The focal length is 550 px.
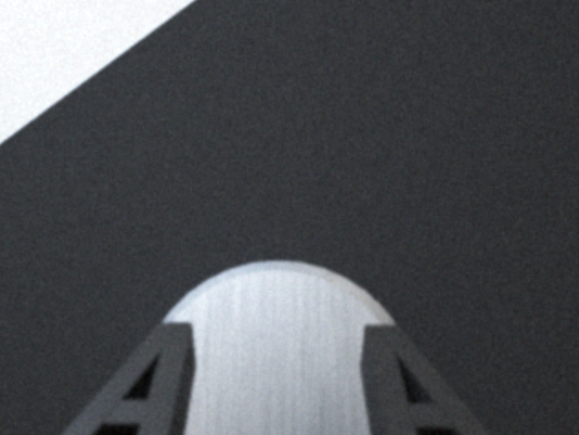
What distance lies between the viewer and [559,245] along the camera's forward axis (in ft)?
0.64

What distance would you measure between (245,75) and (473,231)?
112 millimetres

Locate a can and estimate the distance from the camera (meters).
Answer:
(278, 419), 0.152 meters

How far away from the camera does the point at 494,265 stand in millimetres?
195

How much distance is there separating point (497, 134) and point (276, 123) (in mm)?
86

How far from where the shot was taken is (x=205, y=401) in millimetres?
155

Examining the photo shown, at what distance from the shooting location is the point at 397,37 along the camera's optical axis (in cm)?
22.9

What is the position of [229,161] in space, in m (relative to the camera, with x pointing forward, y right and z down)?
(0.218, -0.024, -0.022)

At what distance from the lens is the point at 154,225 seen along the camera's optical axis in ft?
0.70

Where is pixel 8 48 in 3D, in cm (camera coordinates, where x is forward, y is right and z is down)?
(25.0, -13.1, -7.8)

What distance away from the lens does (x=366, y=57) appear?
22.8 centimetres

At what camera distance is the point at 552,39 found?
0.22 meters

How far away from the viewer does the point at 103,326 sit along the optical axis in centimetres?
20.1
